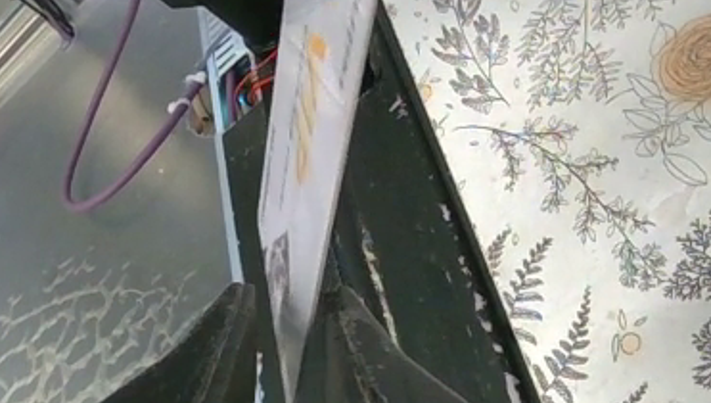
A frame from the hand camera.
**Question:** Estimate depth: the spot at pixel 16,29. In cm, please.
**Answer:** Estimated at 91.8 centimetres.

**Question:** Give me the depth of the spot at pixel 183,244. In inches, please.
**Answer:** 19.7 inches.

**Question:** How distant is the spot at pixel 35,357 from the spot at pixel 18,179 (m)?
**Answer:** Roughly 0.221 metres.

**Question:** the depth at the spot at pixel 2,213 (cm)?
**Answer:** Roughly 70.4 centimetres.

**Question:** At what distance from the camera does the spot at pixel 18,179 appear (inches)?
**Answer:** About 28.3 inches from the camera.

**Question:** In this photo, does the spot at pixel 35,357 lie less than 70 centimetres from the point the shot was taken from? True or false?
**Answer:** true

